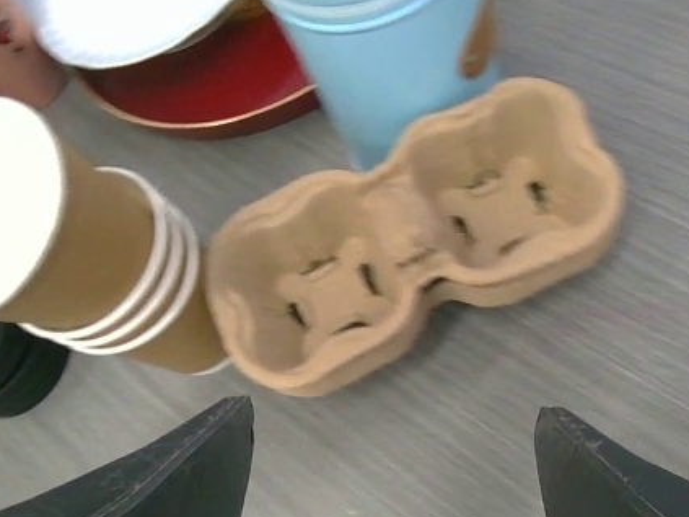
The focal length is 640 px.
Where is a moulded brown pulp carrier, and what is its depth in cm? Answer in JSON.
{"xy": [495, 198], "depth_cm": 35.3}
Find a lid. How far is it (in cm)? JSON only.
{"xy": [109, 8], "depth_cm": 48.5}
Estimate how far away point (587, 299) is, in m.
0.356
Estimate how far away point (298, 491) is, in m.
0.360
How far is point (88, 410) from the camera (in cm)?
41.2
